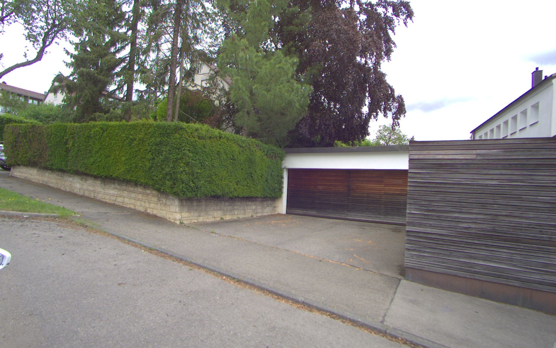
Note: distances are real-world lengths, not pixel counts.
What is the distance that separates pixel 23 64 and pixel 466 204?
11447 mm

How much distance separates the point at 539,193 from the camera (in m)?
4.04

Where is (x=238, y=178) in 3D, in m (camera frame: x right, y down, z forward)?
(-1.29, -0.09, 9.09)

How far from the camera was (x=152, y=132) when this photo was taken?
7.72 meters

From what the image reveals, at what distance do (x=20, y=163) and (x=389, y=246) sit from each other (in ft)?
49.4

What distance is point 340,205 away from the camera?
1130 cm

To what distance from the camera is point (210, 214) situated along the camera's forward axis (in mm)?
8596

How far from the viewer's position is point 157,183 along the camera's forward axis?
769cm

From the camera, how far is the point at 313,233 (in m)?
8.11

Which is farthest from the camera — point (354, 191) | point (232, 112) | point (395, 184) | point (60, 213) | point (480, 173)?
point (232, 112)

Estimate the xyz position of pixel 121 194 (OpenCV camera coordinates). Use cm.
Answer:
(-493, 39, 893)

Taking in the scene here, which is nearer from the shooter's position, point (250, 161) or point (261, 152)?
point (250, 161)

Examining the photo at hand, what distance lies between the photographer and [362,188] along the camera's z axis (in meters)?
10.9

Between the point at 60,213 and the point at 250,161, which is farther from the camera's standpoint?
the point at 250,161

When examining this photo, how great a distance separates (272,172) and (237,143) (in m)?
2.37

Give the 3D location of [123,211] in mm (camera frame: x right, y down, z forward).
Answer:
(-4388, 807, 8054)

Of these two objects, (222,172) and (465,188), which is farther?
(222,172)

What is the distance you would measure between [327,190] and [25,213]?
9300 mm

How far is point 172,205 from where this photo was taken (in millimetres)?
7682

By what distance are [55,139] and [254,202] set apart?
745 centimetres

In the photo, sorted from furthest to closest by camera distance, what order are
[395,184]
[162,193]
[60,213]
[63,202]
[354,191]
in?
[354,191] > [395,184] > [63,202] > [162,193] > [60,213]

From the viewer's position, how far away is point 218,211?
8.93 m

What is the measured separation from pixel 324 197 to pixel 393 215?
2.70 m
